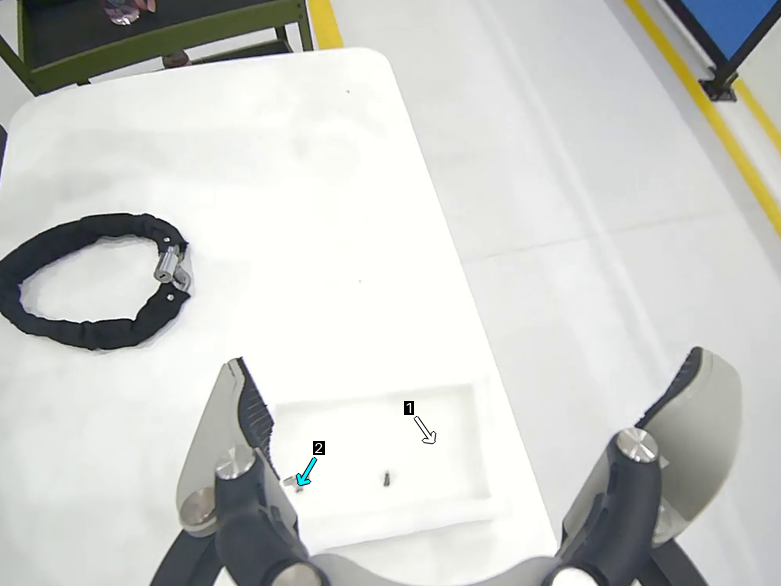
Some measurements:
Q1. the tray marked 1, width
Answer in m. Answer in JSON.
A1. {"value_m": 0.190}

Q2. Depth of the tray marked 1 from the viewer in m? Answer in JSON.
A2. {"value_m": 0.420}

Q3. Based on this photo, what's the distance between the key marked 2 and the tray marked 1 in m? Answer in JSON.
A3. {"value_m": 0.144}

